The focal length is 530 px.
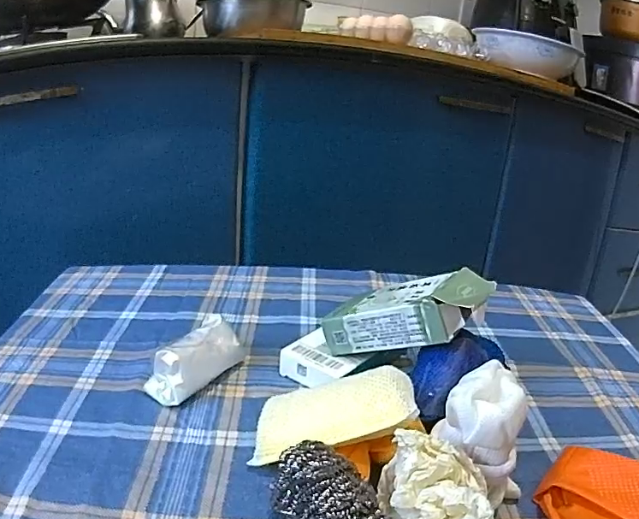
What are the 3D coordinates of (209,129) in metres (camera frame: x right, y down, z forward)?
(-0.136, -0.168, 0.645)

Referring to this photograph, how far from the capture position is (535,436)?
300mm

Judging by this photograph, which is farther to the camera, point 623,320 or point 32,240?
point 623,320

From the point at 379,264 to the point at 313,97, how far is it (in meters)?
0.29

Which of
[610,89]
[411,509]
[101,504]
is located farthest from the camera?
[610,89]

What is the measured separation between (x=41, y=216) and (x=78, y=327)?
0.814 feet

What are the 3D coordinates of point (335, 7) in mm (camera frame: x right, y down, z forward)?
(36, -619, 1177)

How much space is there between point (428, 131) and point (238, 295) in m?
0.46

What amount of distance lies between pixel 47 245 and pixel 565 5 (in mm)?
1167

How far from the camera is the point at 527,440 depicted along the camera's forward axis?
296 mm

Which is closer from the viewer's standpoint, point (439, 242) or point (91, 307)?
point (91, 307)

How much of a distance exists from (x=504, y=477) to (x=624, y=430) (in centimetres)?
15.0

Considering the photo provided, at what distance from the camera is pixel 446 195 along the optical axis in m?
0.85

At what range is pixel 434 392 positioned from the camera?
29.0 cm

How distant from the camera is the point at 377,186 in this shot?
786mm

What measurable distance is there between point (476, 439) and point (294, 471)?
8.0 centimetres

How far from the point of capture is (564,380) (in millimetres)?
368

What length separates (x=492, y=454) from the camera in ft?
0.73

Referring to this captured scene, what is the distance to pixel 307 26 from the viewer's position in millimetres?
977

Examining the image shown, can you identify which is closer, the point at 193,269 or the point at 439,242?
the point at 193,269

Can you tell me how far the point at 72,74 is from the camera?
545 millimetres

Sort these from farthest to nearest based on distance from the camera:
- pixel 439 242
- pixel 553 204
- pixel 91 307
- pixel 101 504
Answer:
pixel 553 204 > pixel 439 242 > pixel 91 307 > pixel 101 504

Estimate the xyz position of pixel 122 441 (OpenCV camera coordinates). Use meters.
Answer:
(-0.114, 0.099, 0.273)
